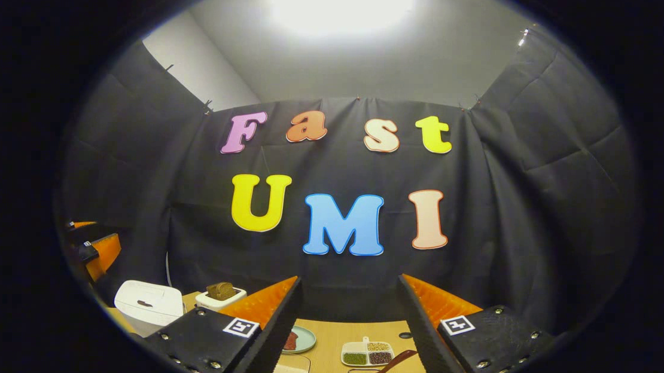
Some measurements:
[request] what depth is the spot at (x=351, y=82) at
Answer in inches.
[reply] Approx. 82.2 inches
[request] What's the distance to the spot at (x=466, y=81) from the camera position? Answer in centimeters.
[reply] Approx. 152.2 centimeters
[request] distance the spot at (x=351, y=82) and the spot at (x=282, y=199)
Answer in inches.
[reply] Approx. 80.1 inches
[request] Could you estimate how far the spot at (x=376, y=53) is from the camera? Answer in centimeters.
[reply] Approx. 156.7 centimeters
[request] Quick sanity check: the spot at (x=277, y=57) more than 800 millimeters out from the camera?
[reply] Yes
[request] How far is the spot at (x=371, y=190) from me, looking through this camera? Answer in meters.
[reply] Approx. 0.841 meters
